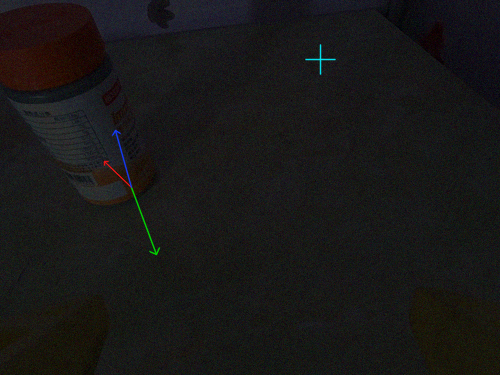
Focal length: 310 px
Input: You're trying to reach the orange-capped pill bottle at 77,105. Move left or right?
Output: Left
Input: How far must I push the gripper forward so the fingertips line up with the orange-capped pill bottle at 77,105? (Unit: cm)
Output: 8.0 cm
